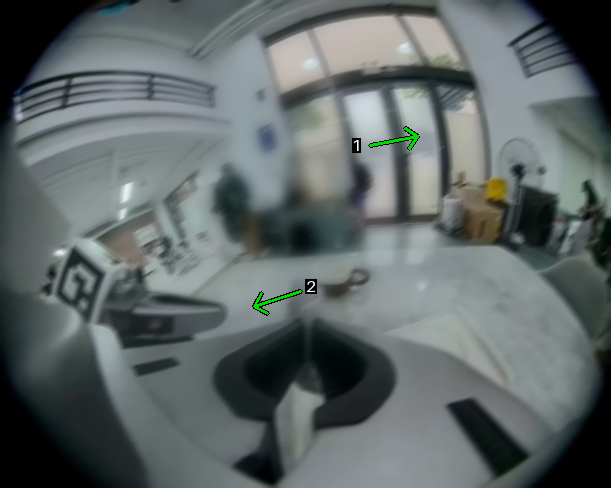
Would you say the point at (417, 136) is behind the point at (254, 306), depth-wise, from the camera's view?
Yep
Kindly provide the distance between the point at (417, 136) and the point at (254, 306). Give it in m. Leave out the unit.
2.90
